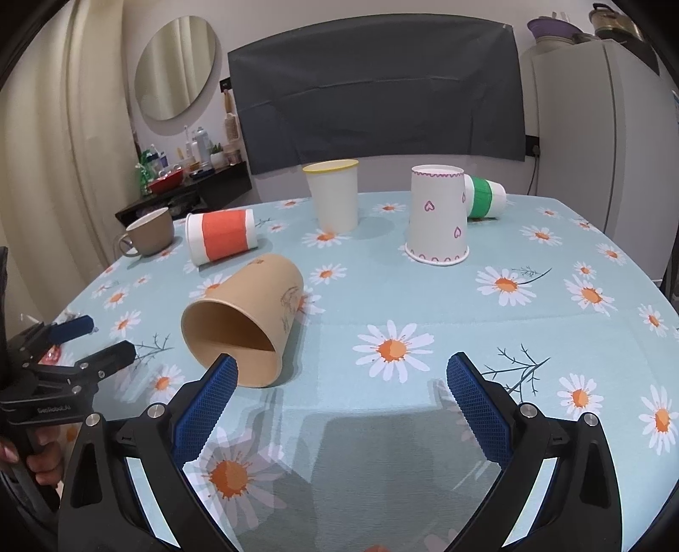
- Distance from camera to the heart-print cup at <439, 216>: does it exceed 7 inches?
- yes
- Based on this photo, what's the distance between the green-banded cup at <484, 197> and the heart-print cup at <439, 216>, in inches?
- around 5.4 inches
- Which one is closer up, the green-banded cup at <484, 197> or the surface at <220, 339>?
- the surface at <220, 339>
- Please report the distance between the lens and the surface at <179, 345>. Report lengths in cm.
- around 20.0 centimetres
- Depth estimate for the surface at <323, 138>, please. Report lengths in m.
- around 0.898 metres
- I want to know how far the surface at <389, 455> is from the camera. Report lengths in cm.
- around 11.2 centimetres
